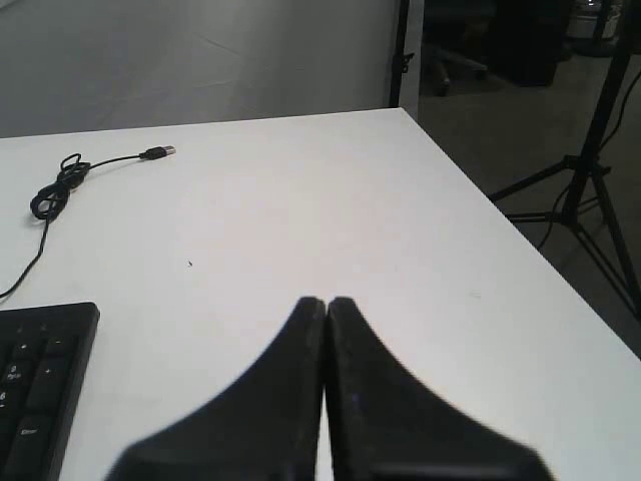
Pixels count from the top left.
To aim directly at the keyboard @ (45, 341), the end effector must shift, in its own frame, down.
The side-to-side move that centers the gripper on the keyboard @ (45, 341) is 15.8 centimetres left.
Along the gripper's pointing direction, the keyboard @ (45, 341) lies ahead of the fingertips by 14.5 centimetres.
